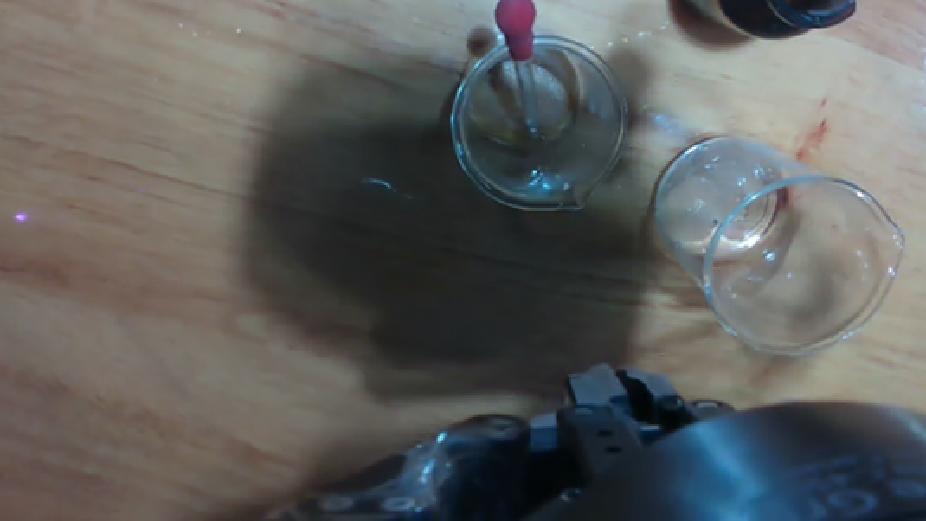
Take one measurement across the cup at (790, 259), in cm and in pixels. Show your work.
Actual size: about 14.0 cm
Opposite edges: (656, 192), (880, 304)
Apparent size = sqrt((880 - 656)^2 + (304 - 192)^2) = 250 px
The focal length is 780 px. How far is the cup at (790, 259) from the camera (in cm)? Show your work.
Distance = focal length * actual size / apparent size = 780 * 14.0 / 250 = 43.7 cm
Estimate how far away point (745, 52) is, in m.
0.40
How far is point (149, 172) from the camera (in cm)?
40.4
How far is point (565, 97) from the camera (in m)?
0.40
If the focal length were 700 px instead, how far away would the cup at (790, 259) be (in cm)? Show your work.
Distance = focal length * actual size / apparent size = 700 * 14.0 / 250 = 39.2 cm
